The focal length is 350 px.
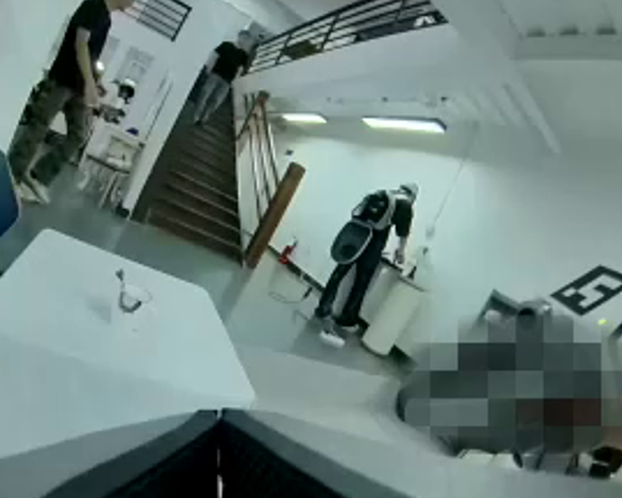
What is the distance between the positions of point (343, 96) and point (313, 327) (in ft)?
10.862

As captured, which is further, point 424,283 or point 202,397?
point 424,283

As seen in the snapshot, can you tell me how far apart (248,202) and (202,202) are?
2.425ft

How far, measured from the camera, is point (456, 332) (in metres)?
3.205

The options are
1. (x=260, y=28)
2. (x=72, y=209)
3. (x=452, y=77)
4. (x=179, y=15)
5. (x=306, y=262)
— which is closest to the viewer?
(x=72, y=209)

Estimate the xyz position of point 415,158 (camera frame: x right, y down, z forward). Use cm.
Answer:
(130.7, -110.1, 432.2)

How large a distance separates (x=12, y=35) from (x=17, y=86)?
8.04 inches

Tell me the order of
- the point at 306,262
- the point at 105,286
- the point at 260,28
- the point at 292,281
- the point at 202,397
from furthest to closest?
1. the point at 260,28
2. the point at 306,262
3. the point at 292,281
4. the point at 105,286
5. the point at 202,397

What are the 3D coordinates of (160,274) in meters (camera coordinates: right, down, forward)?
(-0.541, 0.096, 1.184)

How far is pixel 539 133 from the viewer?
3204 millimetres

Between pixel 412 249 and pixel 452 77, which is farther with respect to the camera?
pixel 412 249

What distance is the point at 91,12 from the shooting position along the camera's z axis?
179.9 centimetres

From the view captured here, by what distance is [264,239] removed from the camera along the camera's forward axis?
12.986 ft

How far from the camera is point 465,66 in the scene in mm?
2856

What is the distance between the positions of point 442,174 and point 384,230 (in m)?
1.062

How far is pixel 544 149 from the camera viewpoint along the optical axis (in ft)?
10.320

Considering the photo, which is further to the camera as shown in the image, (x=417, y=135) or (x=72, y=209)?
(x=417, y=135)

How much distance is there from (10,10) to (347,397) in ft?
10.080

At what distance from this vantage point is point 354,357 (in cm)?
291.1

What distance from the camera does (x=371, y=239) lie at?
3571 millimetres

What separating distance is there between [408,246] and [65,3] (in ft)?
12.179

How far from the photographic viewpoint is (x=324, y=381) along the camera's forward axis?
2475mm

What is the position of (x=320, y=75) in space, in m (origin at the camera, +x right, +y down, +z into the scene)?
(0.187, -2.274, 4.374)
